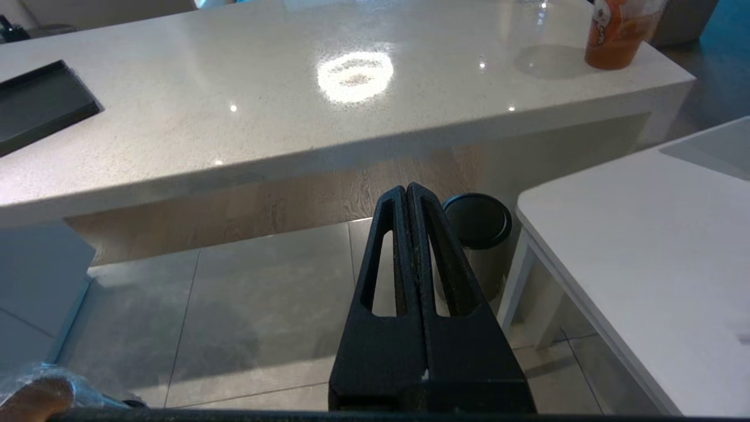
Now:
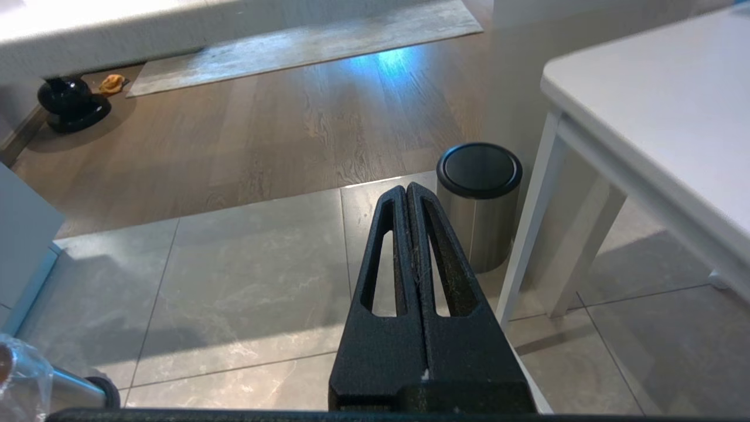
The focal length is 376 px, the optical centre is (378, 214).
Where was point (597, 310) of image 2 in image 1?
[578, 342]
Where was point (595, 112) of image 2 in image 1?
[554, 242]
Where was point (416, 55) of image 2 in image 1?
hidden
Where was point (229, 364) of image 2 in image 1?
[252, 389]
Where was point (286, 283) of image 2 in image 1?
[300, 314]
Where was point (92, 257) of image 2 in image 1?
[121, 285]
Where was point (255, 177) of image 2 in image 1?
[268, 210]
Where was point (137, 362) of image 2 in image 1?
[168, 387]
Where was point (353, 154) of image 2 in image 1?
[359, 188]
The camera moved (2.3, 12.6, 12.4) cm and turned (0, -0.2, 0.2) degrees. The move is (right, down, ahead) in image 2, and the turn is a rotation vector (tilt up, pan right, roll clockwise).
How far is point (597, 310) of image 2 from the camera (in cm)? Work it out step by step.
Match in image 1: (578, 342)
Lens distortion: small
Corrected for the turn = (578, 342) rotated by (0, 0.2, -0.2) degrees = (580, 342)
Parallax in y = 342 - 310 = 32 px
Pixels from centre = 342 - 214 = 128 px
Depth = (focal length × move down - pixels from centre × move ahead) / parallax = (376 × 12.6 - 128 × 12.4) / 32 = (4737.6 - 1587.2) / 32 = 3150.4 / 32 = 98.5 cm
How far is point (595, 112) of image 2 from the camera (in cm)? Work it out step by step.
Match in image 1: (554, 242)
Lens distortion: small
Corrected for the turn = (554, 242) rotated by (0, 0.2, -0.2) degrees = (556, 241)
Parallax in y = 241 - 112 = 129 px
Pixels from centre = 241 - 214 = 27 px
Depth = (focal length × move down - pixels from centre × move ahead) / parallax = (376 × 12.6 - 27 × 12.4) / 129 = (4737.6 - 334.8) / 129 = 4402.8 / 129 = 34.1 cm
